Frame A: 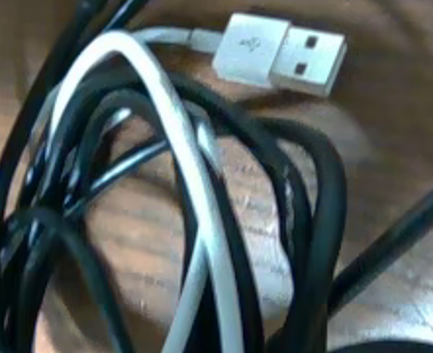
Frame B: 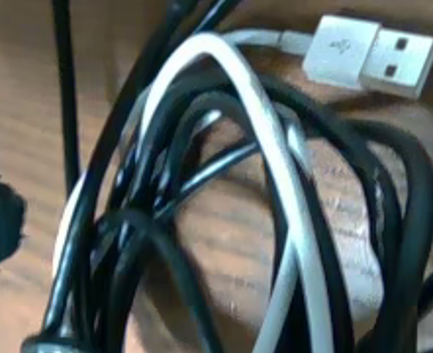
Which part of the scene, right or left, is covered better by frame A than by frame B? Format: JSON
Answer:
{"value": "right"}
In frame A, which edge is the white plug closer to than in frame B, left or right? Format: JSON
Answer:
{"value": "left"}
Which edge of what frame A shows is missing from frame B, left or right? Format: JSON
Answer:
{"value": "right"}
